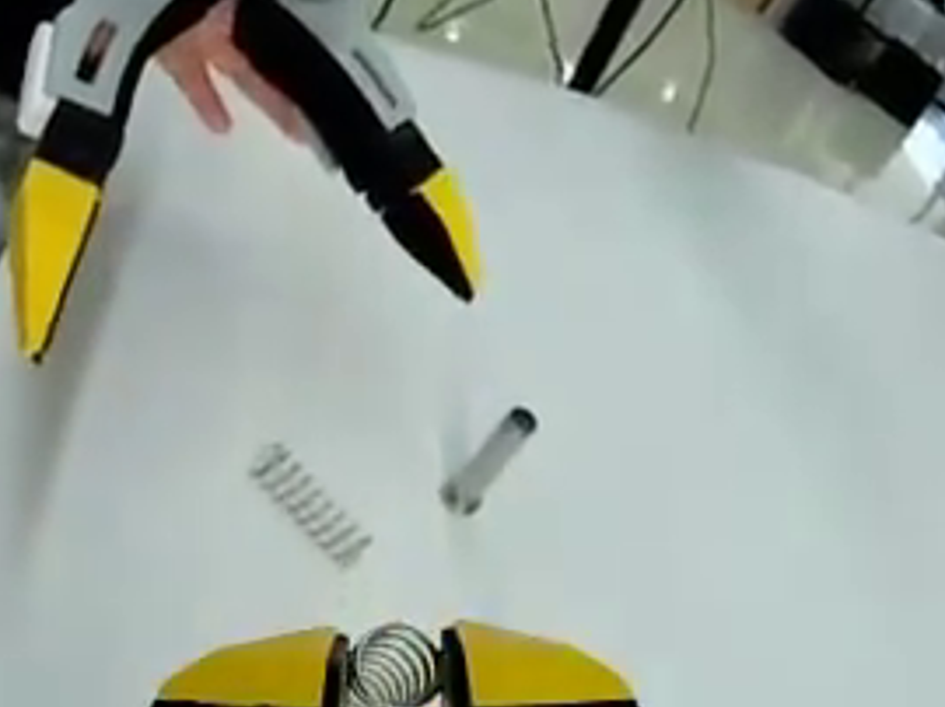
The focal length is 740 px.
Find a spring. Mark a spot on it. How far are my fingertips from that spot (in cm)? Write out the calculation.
Where the fingertips would meet: pixel (392, 649), depth ≈ 12.5 cm
Spring: pixel (281, 477), depth ≈ 27.3 cm
Forward = object depth - fingertip depth = 27.3 - 12.5 = 14.8 cm
Right of the fingertips ≈ -3.8 cm
Down from the fingertips ≈ 0.1 cm
Total distance = sqrt(forward^2 + right^2 + down^2) = sqrt(14.8^2 + (-3.8)^2 + 0.1^2) = 15.3 cm
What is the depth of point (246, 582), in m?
0.242
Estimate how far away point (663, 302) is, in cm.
42.4
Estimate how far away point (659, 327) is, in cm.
40.7
